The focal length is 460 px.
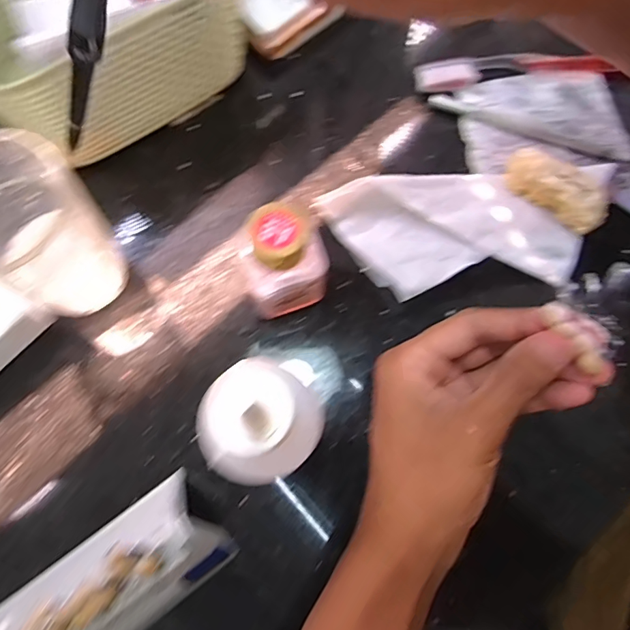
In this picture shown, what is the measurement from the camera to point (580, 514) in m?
0.490

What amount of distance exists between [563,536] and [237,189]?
0.478 metres

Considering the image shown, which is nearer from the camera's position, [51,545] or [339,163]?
[51,545]

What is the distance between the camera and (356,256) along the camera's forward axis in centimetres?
28.8

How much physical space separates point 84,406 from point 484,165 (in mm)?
291

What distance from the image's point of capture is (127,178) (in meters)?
0.296

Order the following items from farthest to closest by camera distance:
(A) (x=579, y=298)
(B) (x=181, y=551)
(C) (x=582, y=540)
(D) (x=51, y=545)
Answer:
(C) (x=582, y=540) → (A) (x=579, y=298) → (D) (x=51, y=545) → (B) (x=181, y=551)

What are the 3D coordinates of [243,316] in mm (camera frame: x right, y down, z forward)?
(-43, 1, 281)

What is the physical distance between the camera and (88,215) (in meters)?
0.243

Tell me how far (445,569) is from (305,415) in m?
0.102

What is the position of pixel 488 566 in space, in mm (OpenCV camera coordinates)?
(182, 264, 486)

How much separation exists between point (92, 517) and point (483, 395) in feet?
0.695

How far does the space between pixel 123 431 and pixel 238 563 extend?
96 mm

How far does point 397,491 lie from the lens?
0.199 meters

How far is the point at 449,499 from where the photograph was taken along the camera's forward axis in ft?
0.629

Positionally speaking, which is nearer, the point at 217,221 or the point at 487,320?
the point at 487,320

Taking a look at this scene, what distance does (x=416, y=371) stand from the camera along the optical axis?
220 mm

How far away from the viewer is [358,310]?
286mm

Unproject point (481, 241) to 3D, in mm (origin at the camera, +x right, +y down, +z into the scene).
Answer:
(104, -46, 290)

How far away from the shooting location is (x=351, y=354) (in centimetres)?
27.8

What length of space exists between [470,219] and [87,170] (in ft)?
0.792

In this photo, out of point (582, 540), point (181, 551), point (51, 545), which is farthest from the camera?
point (582, 540)

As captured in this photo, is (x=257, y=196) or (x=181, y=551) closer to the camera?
(x=181, y=551)
